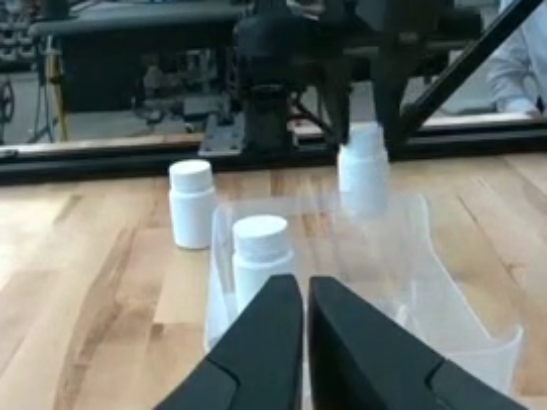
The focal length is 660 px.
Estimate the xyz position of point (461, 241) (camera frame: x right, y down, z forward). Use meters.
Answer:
(0.159, 0.031, 0.566)

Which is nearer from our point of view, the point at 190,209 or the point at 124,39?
the point at 190,209

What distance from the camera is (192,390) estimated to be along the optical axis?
0.067 metres

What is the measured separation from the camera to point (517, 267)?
0.523 meters

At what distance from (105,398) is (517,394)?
0.243 metres

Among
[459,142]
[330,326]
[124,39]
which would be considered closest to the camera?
[330,326]

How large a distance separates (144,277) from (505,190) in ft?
1.201

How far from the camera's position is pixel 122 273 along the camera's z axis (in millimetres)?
536

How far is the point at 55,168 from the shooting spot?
0.755 m

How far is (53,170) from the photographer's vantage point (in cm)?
75.4

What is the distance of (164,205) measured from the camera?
663 millimetres

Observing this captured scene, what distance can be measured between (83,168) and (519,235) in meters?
0.475

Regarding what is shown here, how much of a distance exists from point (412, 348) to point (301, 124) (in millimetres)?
741

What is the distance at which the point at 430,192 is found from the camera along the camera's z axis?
664mm

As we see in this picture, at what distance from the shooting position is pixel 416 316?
17.69 inches

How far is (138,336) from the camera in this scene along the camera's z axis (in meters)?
0.452

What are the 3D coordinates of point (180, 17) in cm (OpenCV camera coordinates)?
(-14.5, -29.2, 100.3)

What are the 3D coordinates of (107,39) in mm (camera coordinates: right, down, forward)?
(-263, -262, 1018)

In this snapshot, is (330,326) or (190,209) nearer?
(330,326)

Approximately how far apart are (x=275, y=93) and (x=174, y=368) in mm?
408

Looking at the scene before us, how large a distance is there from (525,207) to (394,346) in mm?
585

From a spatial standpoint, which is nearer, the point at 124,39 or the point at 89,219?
the point at 89,219

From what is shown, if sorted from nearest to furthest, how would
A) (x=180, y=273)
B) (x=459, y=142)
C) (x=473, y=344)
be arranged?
(x=473, y=344)
(x=180, y=273)
(x=459, y=142)
